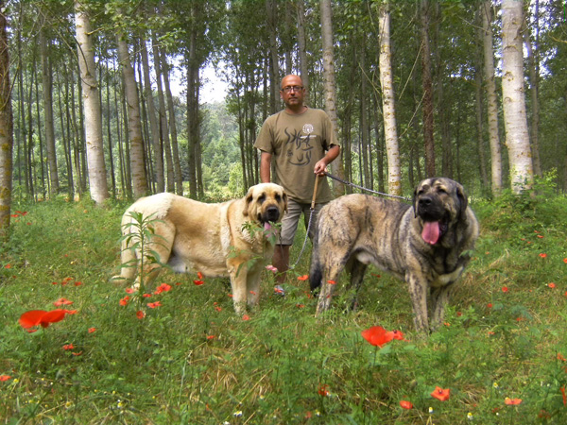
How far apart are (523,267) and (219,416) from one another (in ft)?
16.5

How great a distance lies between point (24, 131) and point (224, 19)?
11.7 m

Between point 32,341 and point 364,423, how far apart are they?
1906 millimetres

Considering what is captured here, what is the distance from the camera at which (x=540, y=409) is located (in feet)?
5.83

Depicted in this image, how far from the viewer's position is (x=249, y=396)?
6.86 ft

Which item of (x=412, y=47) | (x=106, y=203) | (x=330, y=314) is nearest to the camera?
(x=330, y=314)

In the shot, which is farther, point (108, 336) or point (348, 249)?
point (348, 249)

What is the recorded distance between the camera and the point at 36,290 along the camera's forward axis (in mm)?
3980

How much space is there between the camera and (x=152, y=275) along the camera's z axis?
409 centimetres

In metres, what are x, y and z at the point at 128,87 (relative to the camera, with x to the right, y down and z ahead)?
(-4.73, -3.81, 12.18)

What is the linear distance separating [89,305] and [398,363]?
2334 millimetres

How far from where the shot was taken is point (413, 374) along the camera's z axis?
221 centimetres

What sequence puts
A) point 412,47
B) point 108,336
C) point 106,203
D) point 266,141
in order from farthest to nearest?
1. point 412,47
2. point 106,203
3. point 266,141
4. point 108,336

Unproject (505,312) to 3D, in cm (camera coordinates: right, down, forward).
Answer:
(181, 81, 326)

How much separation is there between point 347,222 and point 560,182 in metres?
37.8

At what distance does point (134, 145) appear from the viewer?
37.7 feet

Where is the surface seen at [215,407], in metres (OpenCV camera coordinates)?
(-0.32, 0.94, 1.92)

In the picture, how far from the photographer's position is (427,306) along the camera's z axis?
4.12 metres

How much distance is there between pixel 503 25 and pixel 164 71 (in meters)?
14.3

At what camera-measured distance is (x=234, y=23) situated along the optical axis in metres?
20.8

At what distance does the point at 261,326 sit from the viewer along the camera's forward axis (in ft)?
8.46

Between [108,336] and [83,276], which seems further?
[83,276]

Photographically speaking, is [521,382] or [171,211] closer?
[521,382]
